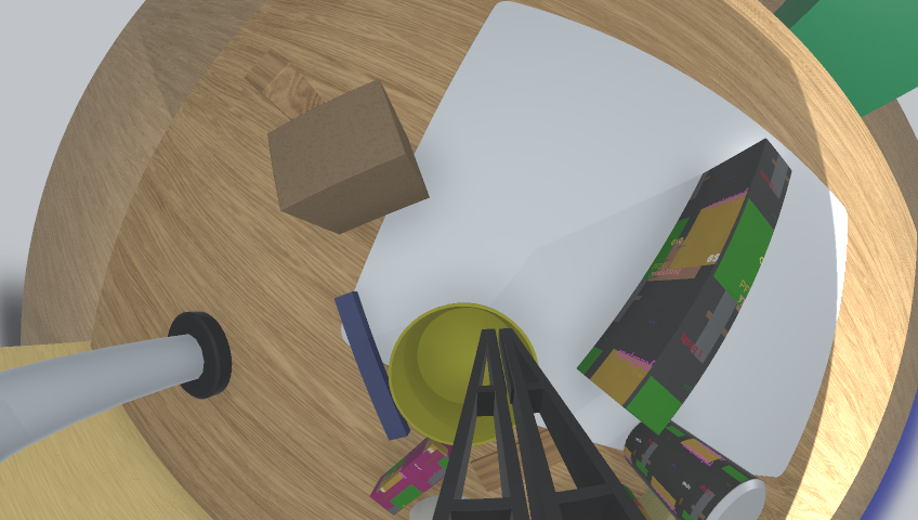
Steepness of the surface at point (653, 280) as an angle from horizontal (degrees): 90 degrees
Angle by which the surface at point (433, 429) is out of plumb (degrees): 2 degrees
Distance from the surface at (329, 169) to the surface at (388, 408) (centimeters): 17.9 centimeters
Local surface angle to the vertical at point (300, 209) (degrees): 0 degrees
